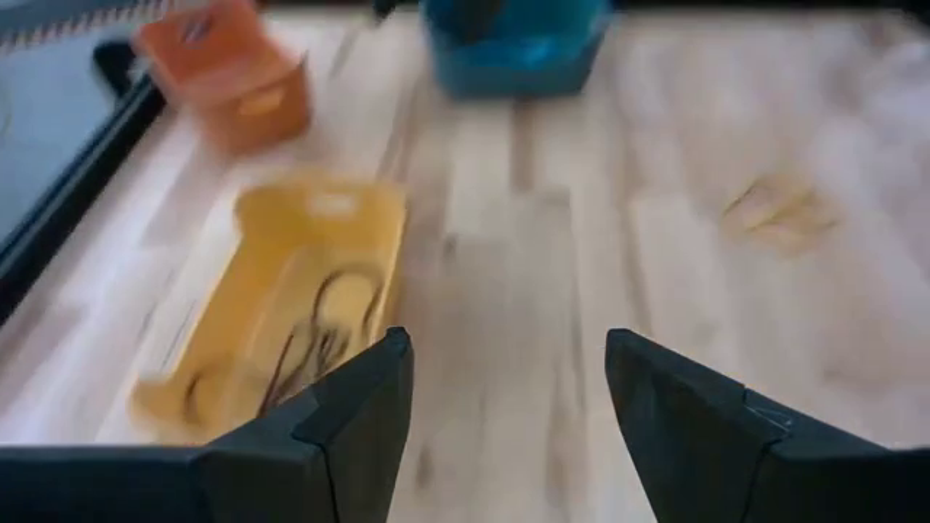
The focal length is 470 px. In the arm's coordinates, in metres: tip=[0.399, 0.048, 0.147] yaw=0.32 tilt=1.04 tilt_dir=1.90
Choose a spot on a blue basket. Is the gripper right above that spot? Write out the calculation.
Blue basket: pixel (480, 67)
Going straight down, the gripper lands at: (500, 504)
Error right in the image ≈ -0.002 m
Error up in the image ≈ 0.314 m
Image right, in the arm's axes = (cos(yaw), sin(yaw)) = (cos(0.32), sin(0.32)) = (0.949, 0.315)
Image up, in the arm's axes = (-sin(yaw), cos(yaw)) = (-0.315, 0.949)
Move = error right × image right + error up × image up = -0.002 × (0.949, 0.315) + 0.314 × (-0.315, 0.949) = (-0.101, 0.297) m
Target = tip + move = (0.399, 0.048) + (-0.101, 0.297) = (0.298, 0.345) m
Distance to move = √((-0.101)² + 0.297²) = 0.314 m
Lined up (within 0.02 m)? 0.314 ≥ 0.02, so no
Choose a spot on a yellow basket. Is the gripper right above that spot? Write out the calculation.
Yellow basket: pixel (298, 311)
Going straight down, the gripper lands at: (500, 504)
Error right in the image ≈ -0.118 m
Error up in the image ≈ 0.107 m
Image right, in the arm's axes = (cos(yaw), sin(yaw)) = (cos(0.32), sin(0.32)) = (0.949, 0.315)
Image up, in the arm's axes = (-sin(yaw), cos(yaw)) = (-0.315, 0.949)
Move = error right × image right + error up × image up = -0.118 × (0.949, 0.315) + 0.107 × (-0.315, 0.949) = (-0.146, 0.064) m
Target = tip + move = (0.399, 0.048) + (-0.146, 0.064) = (0.253, 0.112) m
Distance to move = √((-0.146)² + 0.064²) = 0.159 m
Lined up (within 0.02 m)? 0.159 ≥ 0.02, so no
